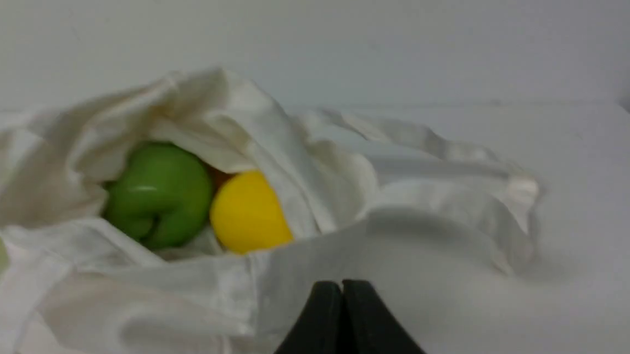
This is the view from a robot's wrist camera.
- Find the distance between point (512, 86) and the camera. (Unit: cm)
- 60.6 centimeters
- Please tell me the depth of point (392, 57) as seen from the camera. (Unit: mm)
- 582 millimeters
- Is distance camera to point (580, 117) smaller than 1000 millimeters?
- Yes
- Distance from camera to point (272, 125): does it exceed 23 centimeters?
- Yes
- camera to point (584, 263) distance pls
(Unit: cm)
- 38.4 centimeters
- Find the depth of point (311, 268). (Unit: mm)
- 282 millimeters
